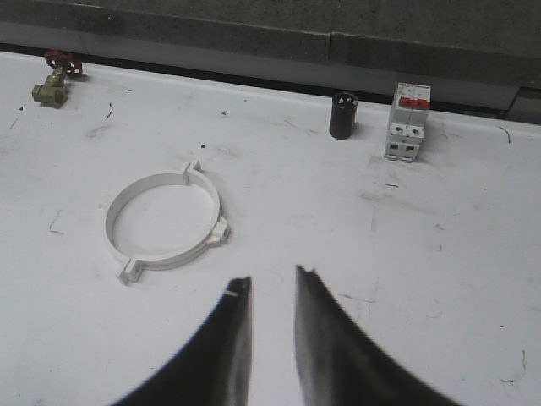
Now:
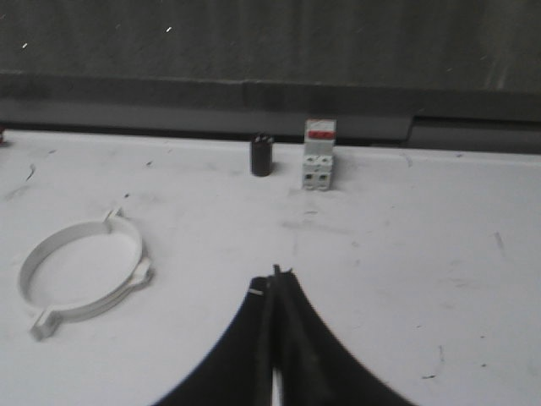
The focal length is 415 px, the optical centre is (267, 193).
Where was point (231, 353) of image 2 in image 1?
on the gripper
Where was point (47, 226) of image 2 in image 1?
[128, 171]
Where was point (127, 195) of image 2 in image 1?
[203, 146]
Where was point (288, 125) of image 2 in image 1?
[374, 83]
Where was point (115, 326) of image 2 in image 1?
[193, 282]
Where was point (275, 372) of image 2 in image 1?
on the gripper
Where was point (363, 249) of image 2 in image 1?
[446, 233]
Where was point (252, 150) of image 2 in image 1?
[334, 111]
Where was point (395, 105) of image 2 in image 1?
[504, 73]
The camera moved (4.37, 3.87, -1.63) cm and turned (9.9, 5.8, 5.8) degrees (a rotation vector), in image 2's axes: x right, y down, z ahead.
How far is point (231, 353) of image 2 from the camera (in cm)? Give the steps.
Same point in image 1: it moves with the camera, so can't triangulate
Estimated depth ≈ 7.6 cm
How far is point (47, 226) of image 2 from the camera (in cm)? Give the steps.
Same point in image 1: (128, 171)
Lens distortion: small
Without the rotation = (128, 171) rotated by (-9.9, -5.8, -5.8) degrees = (80, 261)
Shift in y = 261 - 226 = 35 px
Pixels from centre = 261 - 193 = 68 px
Depth = (focal length * move down - pixels from centre * move ahead) / shift = (415 * 3.87 - 68 * (-1.63)) / 35 = (1606.05 - (-110.84)) / 35 = 1716.89 / 35 = 49.1 cm
